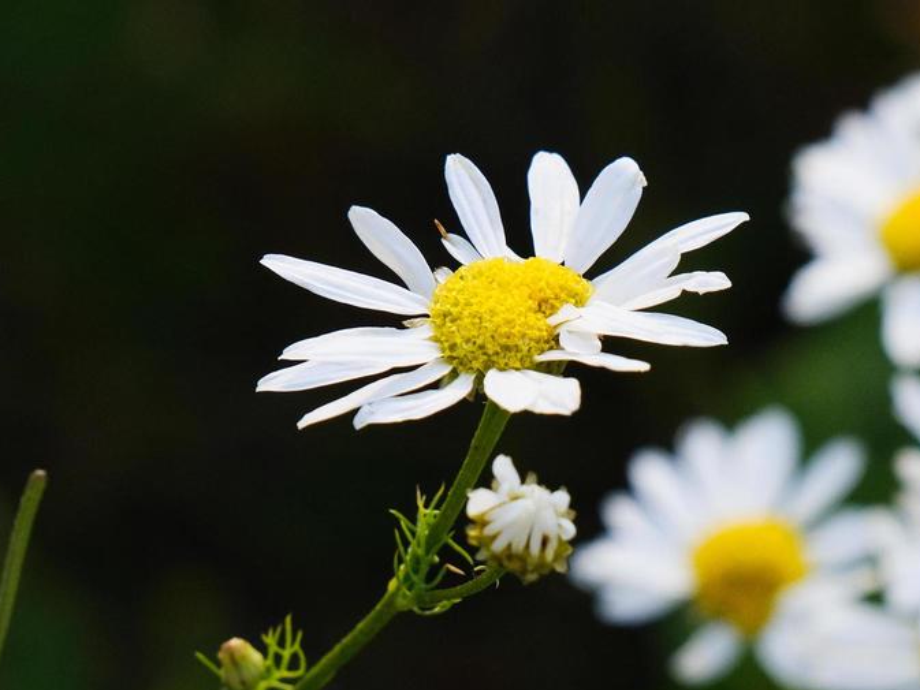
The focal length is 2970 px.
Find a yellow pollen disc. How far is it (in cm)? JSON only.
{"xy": [502, 312], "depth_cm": 21.0}
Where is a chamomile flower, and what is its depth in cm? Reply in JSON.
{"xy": [498, 302], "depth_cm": 21.0}
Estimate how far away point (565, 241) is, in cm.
22.0
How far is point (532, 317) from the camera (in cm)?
20.9
